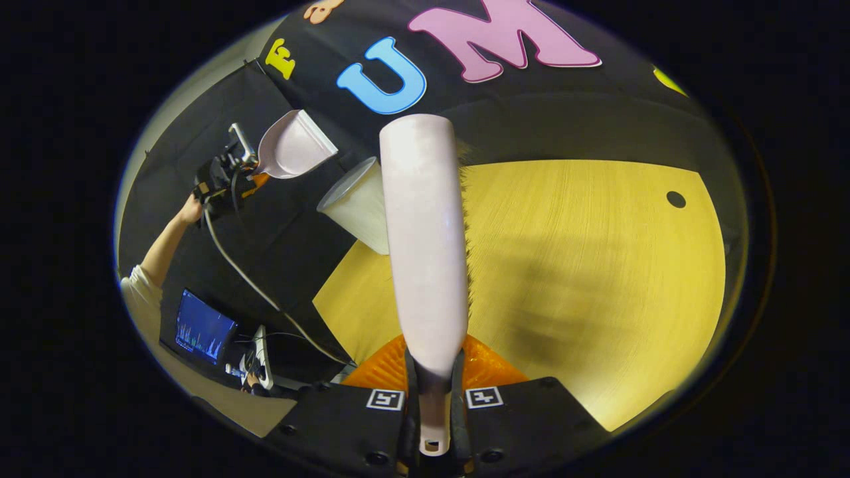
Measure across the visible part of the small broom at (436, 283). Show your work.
Real span ≈ 3.5 cm
Edges: (394, 288), (467, 281)
Span in the image = √((467 − 394)² + (288 − 281)²) = 73 px
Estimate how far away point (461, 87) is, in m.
0.432
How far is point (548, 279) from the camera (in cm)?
33.0
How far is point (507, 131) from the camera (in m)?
0.500
